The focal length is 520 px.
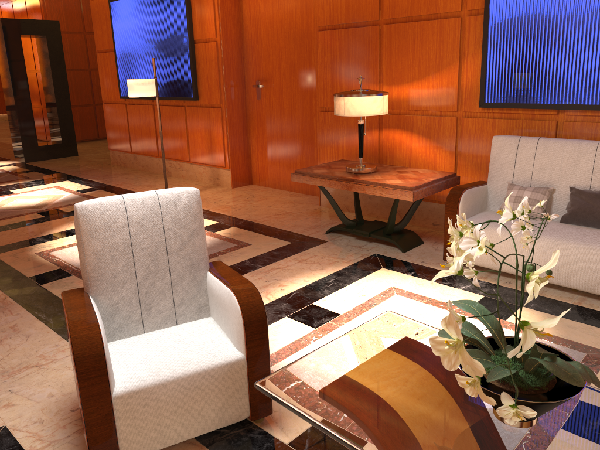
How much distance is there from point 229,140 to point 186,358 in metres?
4.81

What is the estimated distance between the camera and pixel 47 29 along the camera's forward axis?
9356mm

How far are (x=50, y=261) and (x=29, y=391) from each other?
1.98 meters

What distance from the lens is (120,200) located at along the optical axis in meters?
2.25

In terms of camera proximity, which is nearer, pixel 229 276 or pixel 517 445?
pixel 517 445

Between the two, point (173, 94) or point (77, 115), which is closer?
point (173, 94)

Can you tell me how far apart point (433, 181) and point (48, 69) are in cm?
827

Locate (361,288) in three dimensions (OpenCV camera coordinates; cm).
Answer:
(43, 58, 358)

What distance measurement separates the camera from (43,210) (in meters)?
5.99

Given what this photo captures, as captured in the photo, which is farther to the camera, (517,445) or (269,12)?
(269,12)

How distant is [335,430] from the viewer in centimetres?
146

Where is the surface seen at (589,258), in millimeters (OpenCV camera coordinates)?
(1778, 331, 3193)

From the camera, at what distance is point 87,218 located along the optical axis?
217 centimetres

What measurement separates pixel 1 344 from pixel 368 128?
11.5 ft

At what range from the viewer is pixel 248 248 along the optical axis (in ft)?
14.7

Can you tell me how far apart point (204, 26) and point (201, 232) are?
185 inches

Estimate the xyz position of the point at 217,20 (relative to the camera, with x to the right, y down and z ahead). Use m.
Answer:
(-1.00, -2.22, 6.28)

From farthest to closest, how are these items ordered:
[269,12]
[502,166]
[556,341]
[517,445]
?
[269,12]
[502,166]
[556,341]
[517,445]

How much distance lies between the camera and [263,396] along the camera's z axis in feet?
7.20

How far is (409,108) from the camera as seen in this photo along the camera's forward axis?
4686 millimetres

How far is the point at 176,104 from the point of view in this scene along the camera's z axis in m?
7.23

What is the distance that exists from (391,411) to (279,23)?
5312 millimetres

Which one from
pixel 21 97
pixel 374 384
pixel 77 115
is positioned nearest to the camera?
pixel 374 384
